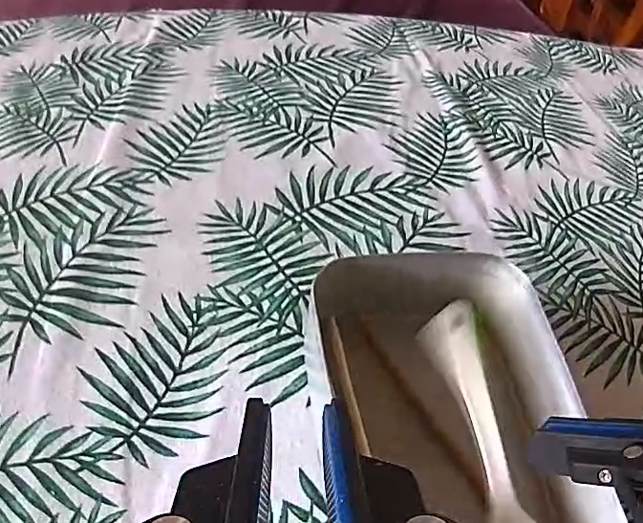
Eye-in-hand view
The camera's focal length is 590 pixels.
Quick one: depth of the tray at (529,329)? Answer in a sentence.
The tray at (529,329) sits 12.1 inches from the camera.
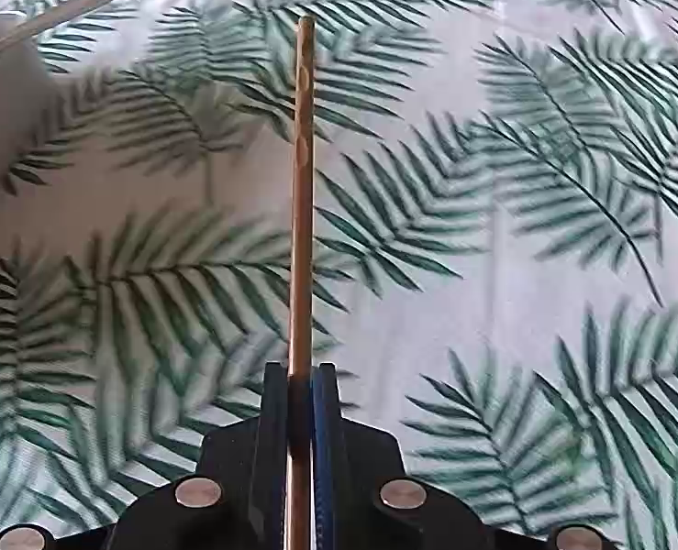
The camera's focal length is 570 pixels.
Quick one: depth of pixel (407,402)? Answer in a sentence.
Pixel (407,402) sits 8.0 inches from the camera.
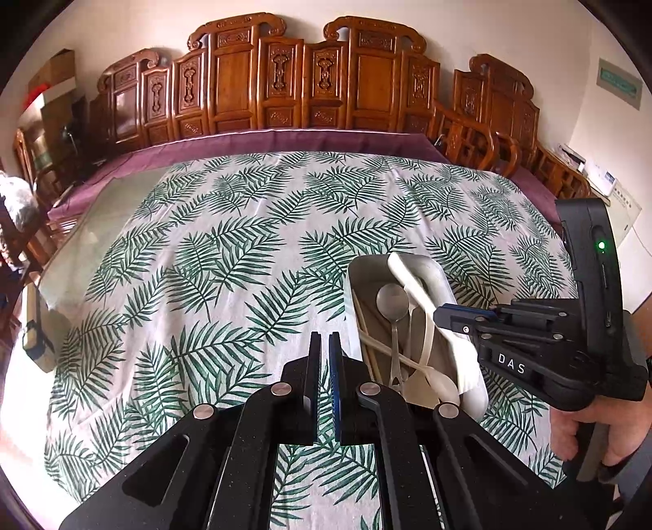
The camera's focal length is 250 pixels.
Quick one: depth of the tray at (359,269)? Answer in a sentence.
The tray at (359,269) sits 12.1 inches from the camera.
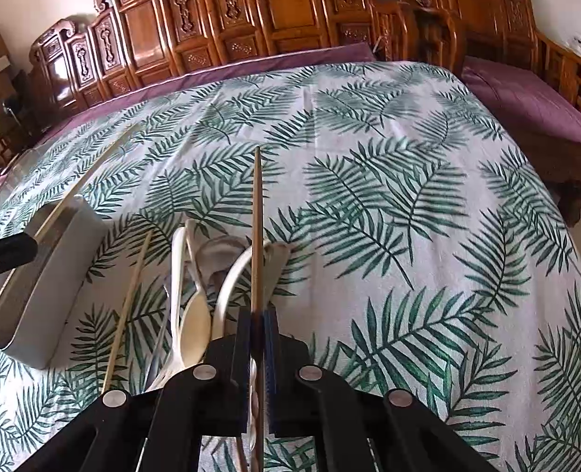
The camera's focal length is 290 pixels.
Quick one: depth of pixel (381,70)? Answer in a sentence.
Pixel (381,70) sits 19.4 inches from the camera.
